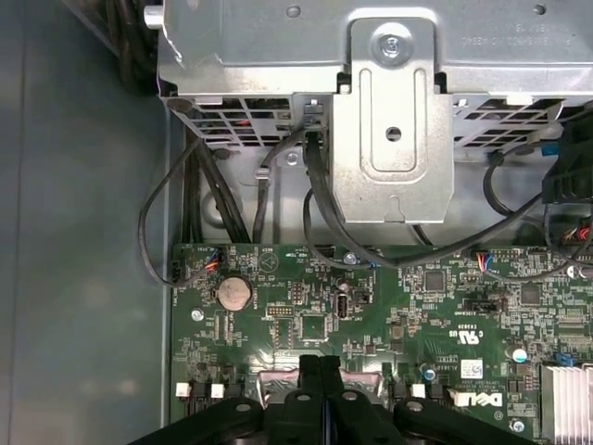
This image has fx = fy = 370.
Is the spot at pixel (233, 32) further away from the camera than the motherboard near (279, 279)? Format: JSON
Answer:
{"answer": false}
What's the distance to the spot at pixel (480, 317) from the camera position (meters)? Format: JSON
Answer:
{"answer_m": 0.223}
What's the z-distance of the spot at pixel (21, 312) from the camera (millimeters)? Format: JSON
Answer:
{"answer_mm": 108}
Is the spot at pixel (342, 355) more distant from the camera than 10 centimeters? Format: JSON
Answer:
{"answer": true}
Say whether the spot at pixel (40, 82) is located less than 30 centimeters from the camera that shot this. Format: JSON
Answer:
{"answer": true}
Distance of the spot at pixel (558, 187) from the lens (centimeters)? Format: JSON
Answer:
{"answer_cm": 17.3}
